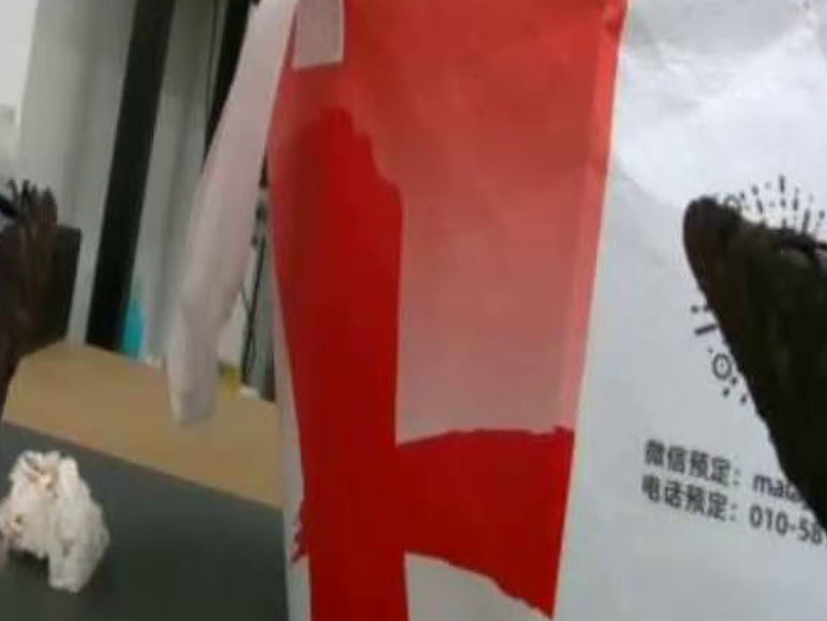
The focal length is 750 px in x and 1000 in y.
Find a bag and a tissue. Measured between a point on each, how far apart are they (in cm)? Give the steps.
Bag: at (607, 249), depth: about 17.7 cm
Tissue: at (54, 515), depth: about 41.7 cm
Offset across the image: about 24.4 cm
Depth offset = 41.7 - 17.7 = 24.0 cm
Distance = sqrt(offset across the image^2 + depth offset^2) = sqrt(24.4^2 + 24.0^2) = 34.2 cm
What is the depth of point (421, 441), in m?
0.195
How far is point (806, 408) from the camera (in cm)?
9.3
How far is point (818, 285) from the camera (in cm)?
9.1
